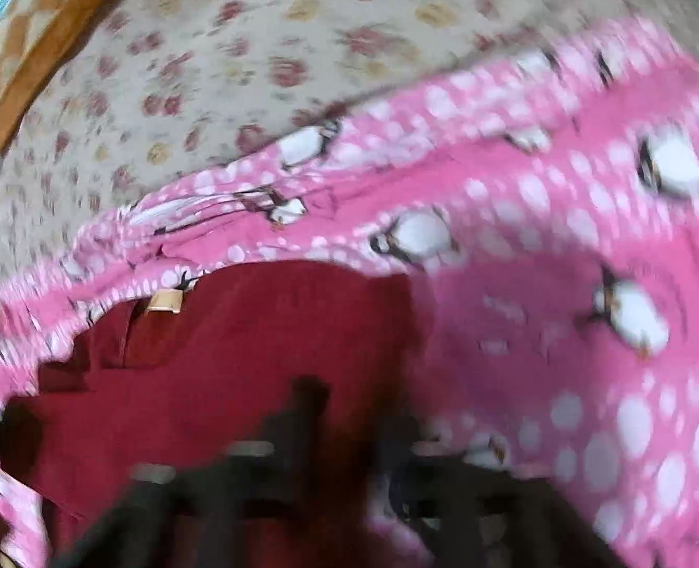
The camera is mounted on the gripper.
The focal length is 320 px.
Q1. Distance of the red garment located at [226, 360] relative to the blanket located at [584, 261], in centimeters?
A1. 18.5cm.

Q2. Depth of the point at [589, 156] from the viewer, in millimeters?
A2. 141mm.

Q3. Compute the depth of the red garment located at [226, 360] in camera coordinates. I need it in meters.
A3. 0.144m.

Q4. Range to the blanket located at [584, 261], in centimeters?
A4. 12.7cm.

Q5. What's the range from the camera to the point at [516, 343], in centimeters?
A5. 12.1cm.

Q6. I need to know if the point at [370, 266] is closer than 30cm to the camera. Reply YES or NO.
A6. YES.

